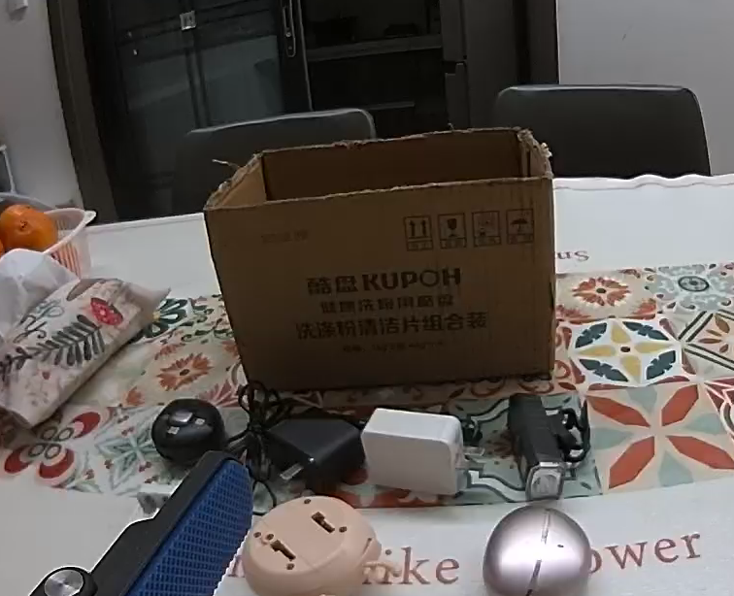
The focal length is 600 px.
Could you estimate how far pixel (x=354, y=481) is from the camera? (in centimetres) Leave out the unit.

35.8

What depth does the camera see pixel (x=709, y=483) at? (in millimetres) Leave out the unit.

293

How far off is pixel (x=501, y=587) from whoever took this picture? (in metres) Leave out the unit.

0.246

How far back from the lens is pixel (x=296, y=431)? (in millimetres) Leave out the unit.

365

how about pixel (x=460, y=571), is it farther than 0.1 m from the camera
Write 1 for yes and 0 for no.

1

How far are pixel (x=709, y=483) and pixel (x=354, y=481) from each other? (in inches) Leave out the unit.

8.4

